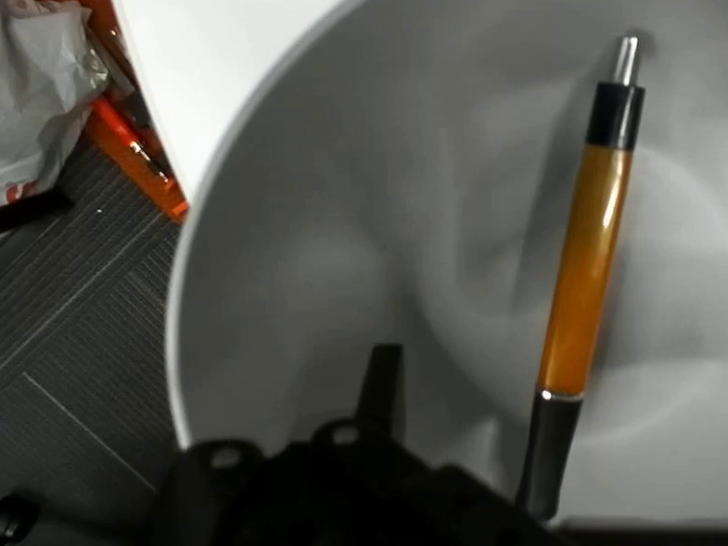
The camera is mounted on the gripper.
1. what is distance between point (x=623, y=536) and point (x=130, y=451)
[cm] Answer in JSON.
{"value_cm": 113.7}
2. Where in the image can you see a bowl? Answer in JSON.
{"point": [299, 236]}
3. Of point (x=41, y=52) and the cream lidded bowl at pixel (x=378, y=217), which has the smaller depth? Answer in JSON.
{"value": null}
